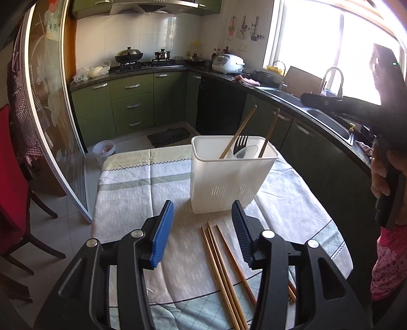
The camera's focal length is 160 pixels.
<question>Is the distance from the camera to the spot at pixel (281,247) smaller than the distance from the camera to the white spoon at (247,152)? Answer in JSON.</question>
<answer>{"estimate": true}</answer>
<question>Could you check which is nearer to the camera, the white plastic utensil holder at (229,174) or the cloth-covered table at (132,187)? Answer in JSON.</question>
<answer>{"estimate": "white plastic utensil holder"}</answer>
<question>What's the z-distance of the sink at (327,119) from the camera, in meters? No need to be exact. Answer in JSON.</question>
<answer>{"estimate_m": 0.88}</answer>
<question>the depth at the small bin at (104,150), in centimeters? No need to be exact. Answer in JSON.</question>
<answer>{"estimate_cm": 133}</answer>
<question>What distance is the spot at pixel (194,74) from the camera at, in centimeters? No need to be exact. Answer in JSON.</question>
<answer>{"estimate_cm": 144}</answer>
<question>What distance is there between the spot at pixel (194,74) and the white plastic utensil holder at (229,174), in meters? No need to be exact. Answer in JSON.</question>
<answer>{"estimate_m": 1.56}</answer>
